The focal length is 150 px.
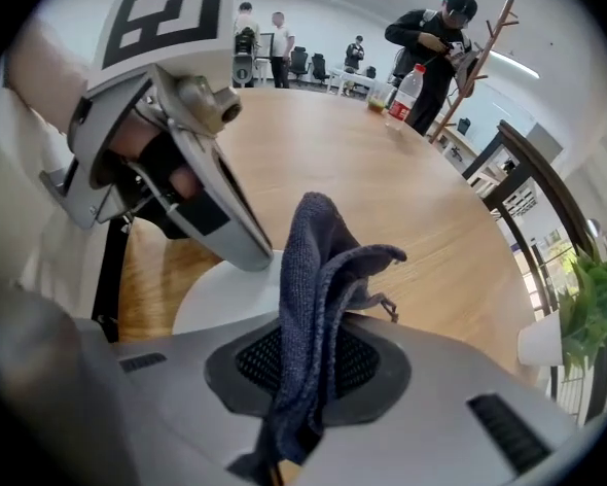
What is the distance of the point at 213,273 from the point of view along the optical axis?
0.119 meters

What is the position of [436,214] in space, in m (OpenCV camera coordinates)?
(0.228, -0.046, 0.214)

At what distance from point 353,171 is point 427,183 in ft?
0.592

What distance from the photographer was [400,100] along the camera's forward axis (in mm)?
315

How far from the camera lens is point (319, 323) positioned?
75mm

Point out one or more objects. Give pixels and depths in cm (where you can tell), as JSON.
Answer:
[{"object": "plate", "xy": [223, 293], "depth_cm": 11.5}, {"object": "table", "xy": [388, 183], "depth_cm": 22.7}, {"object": "bottle", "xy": [403, 94]}, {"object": "dark blue cloth", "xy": [311, 281], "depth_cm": 8.1}]

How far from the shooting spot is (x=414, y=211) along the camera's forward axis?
20.6cm

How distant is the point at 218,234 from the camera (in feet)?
0.276

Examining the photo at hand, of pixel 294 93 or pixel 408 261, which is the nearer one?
pixel 408 261

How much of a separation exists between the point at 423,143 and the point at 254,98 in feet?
1.850

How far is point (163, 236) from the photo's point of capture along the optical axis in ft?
0.442

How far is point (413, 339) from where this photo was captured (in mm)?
55

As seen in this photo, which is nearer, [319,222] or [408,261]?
[319,222]

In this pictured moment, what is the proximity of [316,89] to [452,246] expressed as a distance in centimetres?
464.5

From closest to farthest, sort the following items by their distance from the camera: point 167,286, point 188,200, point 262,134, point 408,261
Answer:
point 188,200, point 167,286, point 408,261, point 262,134

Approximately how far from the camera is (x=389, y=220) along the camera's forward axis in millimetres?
188

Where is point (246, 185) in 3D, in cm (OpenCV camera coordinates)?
(-7.1, -7.0, 18.0)

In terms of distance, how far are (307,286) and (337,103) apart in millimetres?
614
